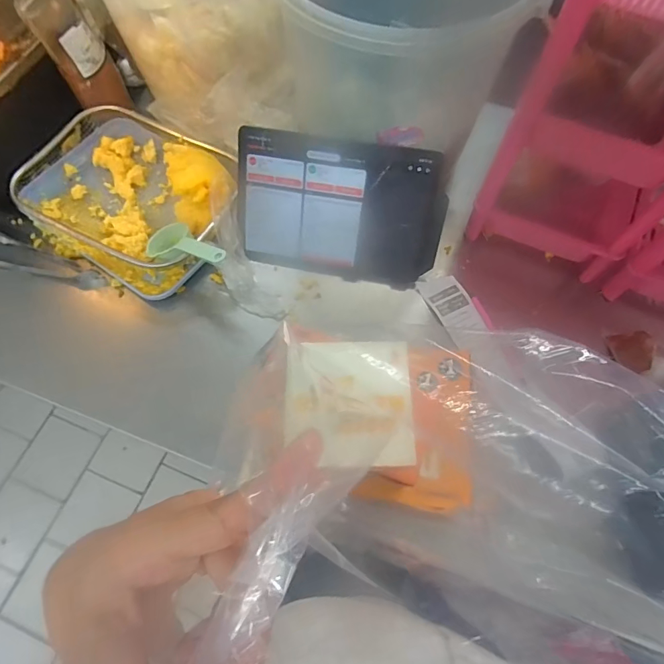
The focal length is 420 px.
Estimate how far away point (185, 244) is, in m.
0.527
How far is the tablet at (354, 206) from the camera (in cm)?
54.7
